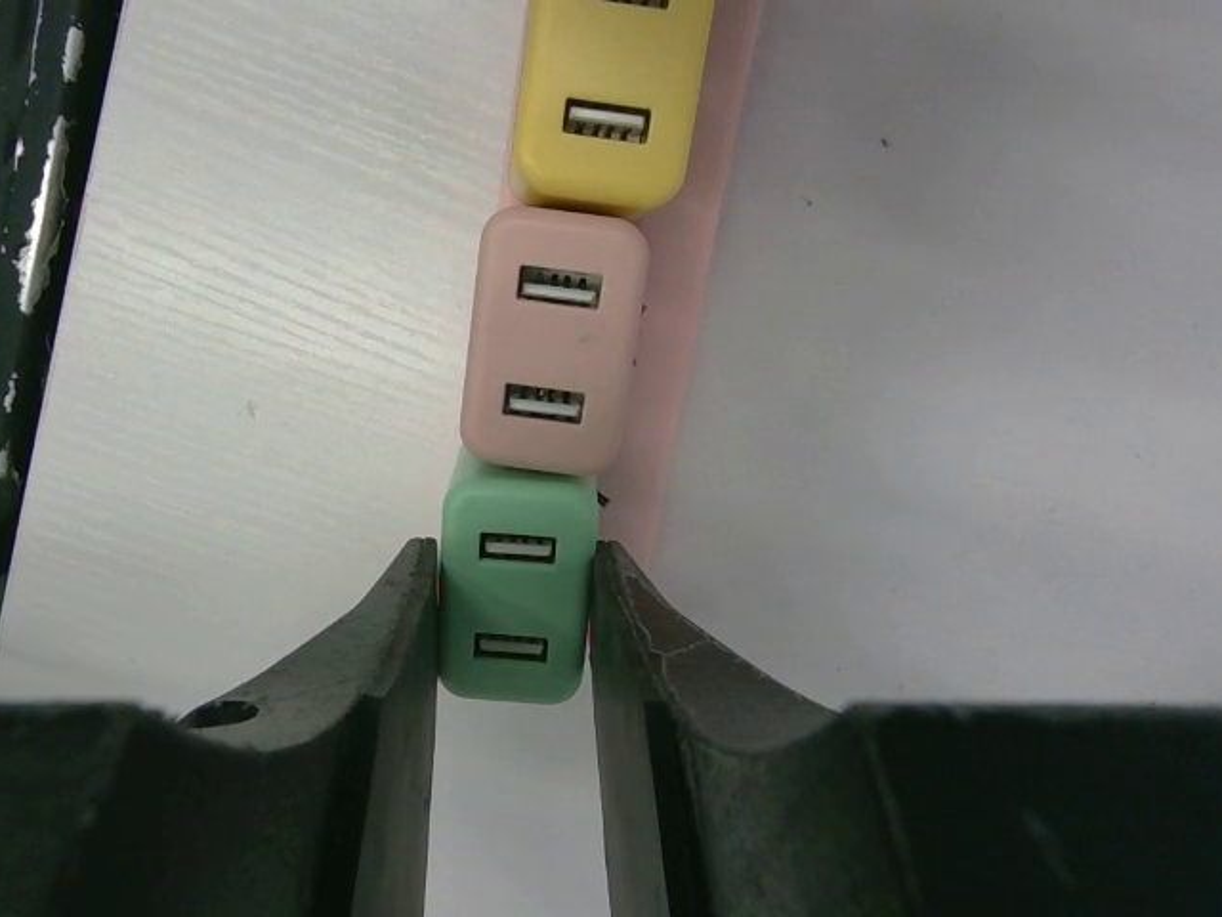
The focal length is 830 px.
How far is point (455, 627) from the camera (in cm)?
13.7
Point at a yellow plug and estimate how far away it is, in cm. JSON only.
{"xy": [615, 52], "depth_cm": 11.5}
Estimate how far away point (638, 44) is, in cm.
11.4
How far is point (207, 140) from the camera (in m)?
0.191
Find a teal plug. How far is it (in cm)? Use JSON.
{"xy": [520, 514], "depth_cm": 13.2}
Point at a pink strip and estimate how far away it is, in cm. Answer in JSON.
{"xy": [682, 224], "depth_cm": 19.0}
